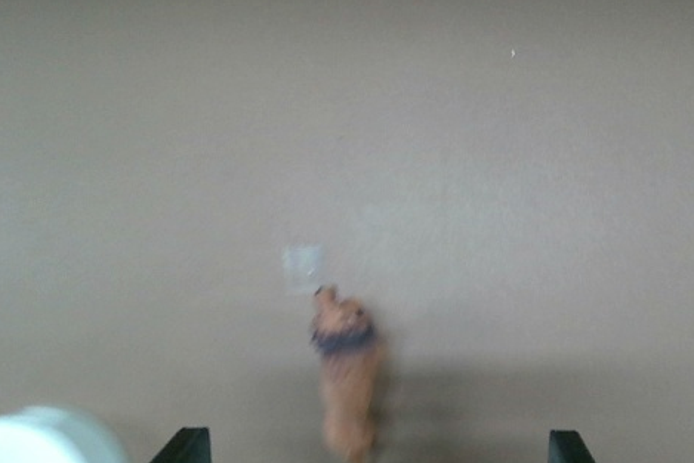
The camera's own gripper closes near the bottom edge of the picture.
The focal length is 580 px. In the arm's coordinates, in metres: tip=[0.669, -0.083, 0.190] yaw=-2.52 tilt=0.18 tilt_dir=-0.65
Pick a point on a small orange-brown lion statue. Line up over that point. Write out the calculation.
Small orange-brown lion statue: at (347, 382)
Where the gripper would land: (419, 350)
Offset right in the picture ≈ -0.037 m
Offset up in the picture ≈ -0.010 m
Picture right, in the arm's axes = (cos(yaw), sin(yaw)) = (cos(-2.52), sin(-2.52)) = (-0.813, -0.582)
Picture up, in the arm's axes = (-sin(yaw), cos(yaw)) = (0.582, -0.813)
Move = offset right × picture right + offset up × picture up = -0.037 × (-0.813, -0.582) + (-0.010) × (0.582, -0.813) = (0.024, 0.030) m
New position = tip + move = (0.669, -0.083) + (0.024, 0.030) = (0.693, -0.053) m
Length of the move = √(0.024² + 0.030²) = 0.038 m
Lined up already (within 0.02 m)? 0.038 ≥ 0.02, so no
